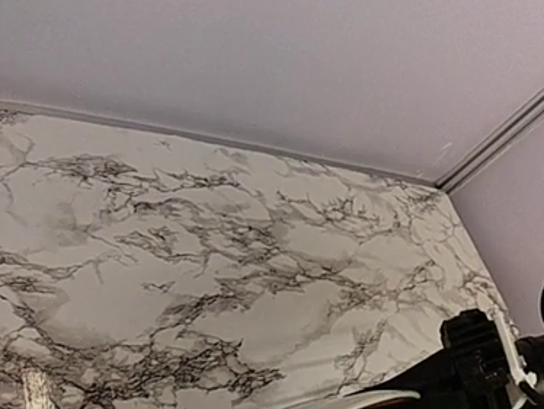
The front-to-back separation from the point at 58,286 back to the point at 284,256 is 182 mm.
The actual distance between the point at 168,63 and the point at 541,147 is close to 709 mm.
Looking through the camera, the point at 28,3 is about 429 mm away.
